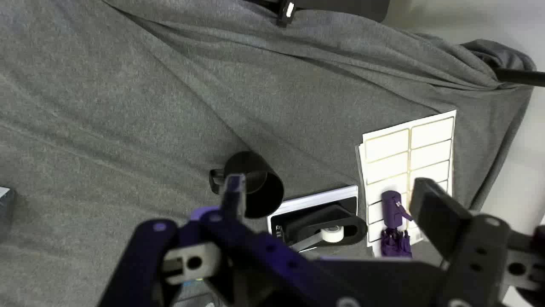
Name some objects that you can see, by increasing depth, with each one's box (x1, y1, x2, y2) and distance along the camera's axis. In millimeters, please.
black mug: [209, 151, 284, 218]; 515 mm
white tape roll: [321, 226, 344, 243]; 554 mm
purple plastic figurine: [381, 191, 413, 258]; 664 mm

